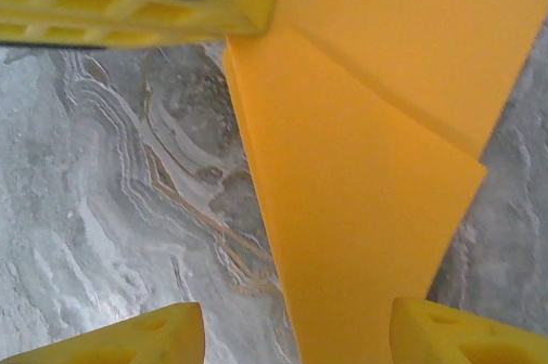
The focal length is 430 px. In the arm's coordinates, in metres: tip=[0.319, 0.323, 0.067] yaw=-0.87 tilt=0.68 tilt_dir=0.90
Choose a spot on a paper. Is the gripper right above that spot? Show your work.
Paper: pixel (368, 225)
Spot straight below the gripper: (306, 313)
Error right in the image ≈ 0.017 m
Error up in the image ≈ 0.021 m
Image right, in the arm's axes = (cos(yaw), sin(yaw)) = (cos(-0.87), sin(-0.87)) = (0.645, -0.764)
Image up, in the arm's axes = (-sin(yaw), cos(yaw)) = (0.764, 0.645)
Move = error right · image right + error up · image up = 0.017 · (0.645, -0.764) + 0.021 · (0.764, 0.645) = (0.027, 0.001) m
Goal = tip + move = (0.319, 0.323) + (0.027, 0.001) = (0.346, 0.324) m
Distance to move = √(0.027² + 0.001²) = 0.027 m
Lined up (within 0.02 m)? 0.027 ≥ 0.02, so no
